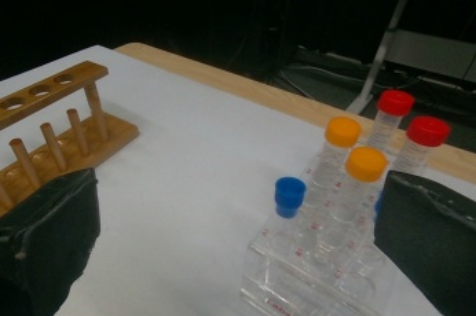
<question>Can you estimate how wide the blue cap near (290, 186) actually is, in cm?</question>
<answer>1.4 cm</answer>
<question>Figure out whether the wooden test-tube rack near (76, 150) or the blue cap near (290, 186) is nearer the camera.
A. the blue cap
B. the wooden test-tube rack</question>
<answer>A</answer>
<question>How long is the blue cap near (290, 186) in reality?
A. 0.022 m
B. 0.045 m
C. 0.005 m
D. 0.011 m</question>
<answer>A</answer>
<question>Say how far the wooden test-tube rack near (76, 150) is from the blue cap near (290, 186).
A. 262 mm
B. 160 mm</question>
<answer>A</answer>
